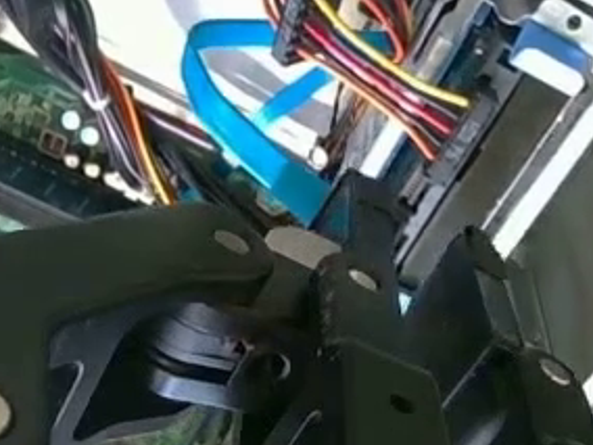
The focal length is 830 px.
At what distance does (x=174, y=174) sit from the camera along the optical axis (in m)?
0.317

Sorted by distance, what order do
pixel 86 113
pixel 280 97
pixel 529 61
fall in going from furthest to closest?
pixel 86 113 > pixel 280 97 > pixel 529 61

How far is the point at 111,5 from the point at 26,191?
8.5cm

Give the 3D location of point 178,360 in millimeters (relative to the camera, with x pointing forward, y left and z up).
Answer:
(111, 16, -19)

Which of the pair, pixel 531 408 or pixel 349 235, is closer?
pixel 531 408

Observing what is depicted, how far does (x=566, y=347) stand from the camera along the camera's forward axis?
287 mm

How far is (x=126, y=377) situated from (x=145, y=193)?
241mm

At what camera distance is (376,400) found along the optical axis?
0.091 m

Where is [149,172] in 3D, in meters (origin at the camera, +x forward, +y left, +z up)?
(0.308, 0.053, 0.018)

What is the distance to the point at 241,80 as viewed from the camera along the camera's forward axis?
14.24 inches

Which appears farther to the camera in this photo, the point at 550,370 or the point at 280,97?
the point at 280,97

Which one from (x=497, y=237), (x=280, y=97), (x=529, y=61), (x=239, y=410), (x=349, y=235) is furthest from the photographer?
(x=280, y=97)

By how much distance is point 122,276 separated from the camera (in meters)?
0.099

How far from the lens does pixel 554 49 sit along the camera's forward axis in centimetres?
18.0

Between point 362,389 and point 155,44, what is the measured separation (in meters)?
0.293

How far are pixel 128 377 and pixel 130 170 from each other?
0.216 meters

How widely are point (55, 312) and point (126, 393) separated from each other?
22mm

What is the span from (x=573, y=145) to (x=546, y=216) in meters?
0.172

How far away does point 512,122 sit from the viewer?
0.647 feet

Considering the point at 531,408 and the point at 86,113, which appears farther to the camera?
the point at 86,113

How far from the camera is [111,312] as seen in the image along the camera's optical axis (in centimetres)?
9.4

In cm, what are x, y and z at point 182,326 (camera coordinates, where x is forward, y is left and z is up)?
(10.8, 1.5, -1.4)

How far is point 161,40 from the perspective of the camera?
1.180 feet
